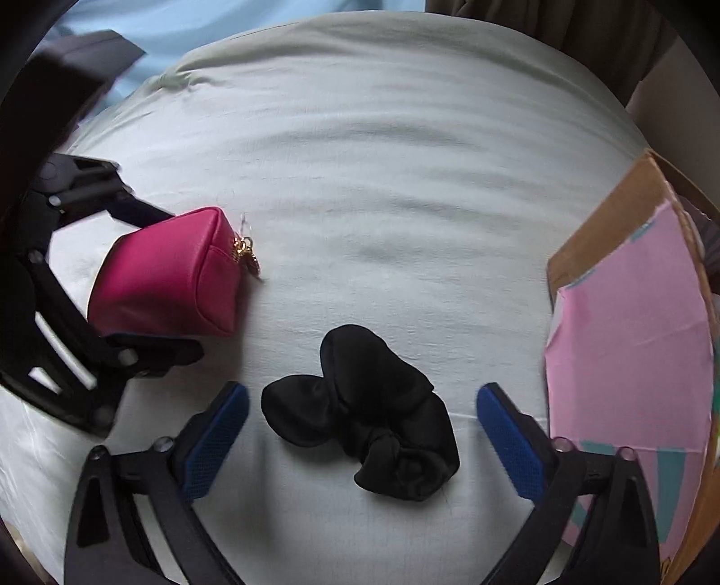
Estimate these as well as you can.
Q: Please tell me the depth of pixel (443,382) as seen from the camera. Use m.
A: 0.118 m.
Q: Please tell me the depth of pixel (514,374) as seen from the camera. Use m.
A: 0.117 m.
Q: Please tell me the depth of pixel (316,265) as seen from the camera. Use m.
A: 0.139 m.
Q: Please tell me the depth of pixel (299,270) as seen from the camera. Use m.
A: 0.139 m.
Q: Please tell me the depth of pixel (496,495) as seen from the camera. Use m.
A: 0.099 m.
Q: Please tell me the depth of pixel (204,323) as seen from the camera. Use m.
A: 0.107 m.
